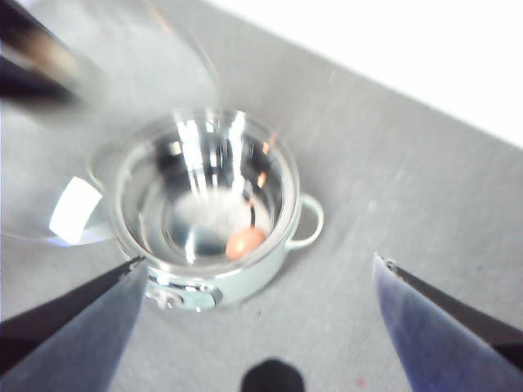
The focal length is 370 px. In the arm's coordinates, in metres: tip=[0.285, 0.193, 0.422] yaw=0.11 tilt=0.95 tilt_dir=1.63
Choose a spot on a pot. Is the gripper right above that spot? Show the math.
Pot: pixel (254, 282)
Going straight down, the gripper lands at: (237, 385)
Gap right in the image ≈ 0.013 m
Gap up in the image ≈ 0.108 m
Image right, in the arm's axes = (cos(yaw), sin(yaw)) = (cos(0.11), sin(0.11)) = (0.994, 0.110)
Image up, in the arm's axes = (-sin(yaw), cos(yaw)) = (-0.110, 0.994)
Move = gap right · image right + gap up · image up = 0.013 · (0.994, 0.110) + 0.108 · (-0.110, 0.994) = (0.001, 0.109) m
Goal = tip + move = (0.285, 0.193) + (0.001, 0.109) = (0.286, 0.302) m
Distance to move = √(0.001² + 0.109²) = 0.109 m
Lined up (within 0.02 m)? 0.109 ≥ 0.02, so no
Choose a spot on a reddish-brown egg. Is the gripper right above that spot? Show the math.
Reddish-brown egg: pixel (245, 242)
Going straight down, the gripper lands at: (237, 385)
Gap right in the image ≈ -0.001 m
Gap up in the image ≈ 0.151 m
Image right, in the arm's axes = (cos(yaw), sin(yaw)) = (cos(0.11), sin(0.11)) = (0.994, 0.110)
Image up, in the arm's axes = (-sin(yaw), cos(yaw)) = (-0.110, 0.994)
Move = gap right · image right + gap up · image up = -0.001 · (0.994, 0.110) + 0.151 · (-0.110, 0.994) = (-0.018, 0.150) m
Goal = tip + move = (0.285, 0.193) + (-0.018, 0.150) = (0.267, 0.343) m
Distance to move = √((-0.018)² + 0.150²) = 0.151 m
Lined up (within 0.02 m)? 0.151 ≥ 0.02, so no
